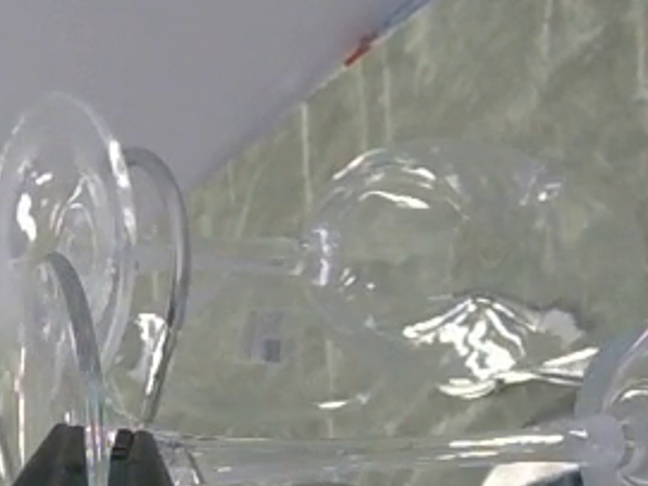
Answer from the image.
What distance is the surface at <49, 465> from the camera at, in metres? Answer: Approximately 0.118 m.
What's the camera depth reading for the surface at <173, 44>, in metres? Answer: That's 0.589 m.
From where this photo was taken, how far away is the surface at <615, 135>, in metres? Answer: About 0.525 m from the camera.
Let me know the depth of the surface at <319, 132>. I need it in metres. Answer: It's about 0.647 m away.
Does the gap between the lens and the surface at <431, 106> exceed 0.28 m? (yes/no) Answer: yes
For this image, is the surface at <37, 61> less than 0.2 m away from the camera? (yes/no) Answer: no
